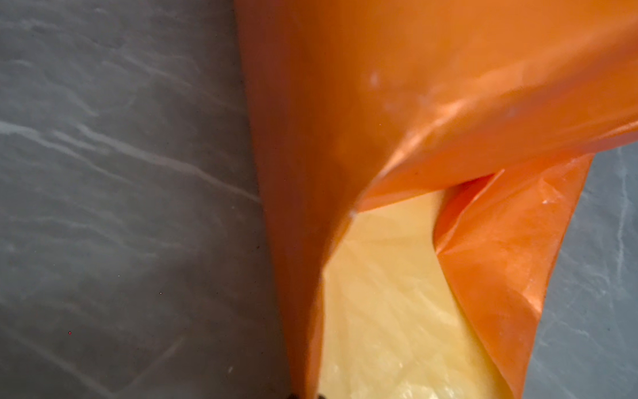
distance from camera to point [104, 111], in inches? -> 4.2 in
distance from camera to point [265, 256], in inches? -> 4.5 in
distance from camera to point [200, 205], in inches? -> 4.3 in
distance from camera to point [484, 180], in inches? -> 5.4 in
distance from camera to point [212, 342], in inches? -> 4.2 in
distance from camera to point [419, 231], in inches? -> 5.2 in
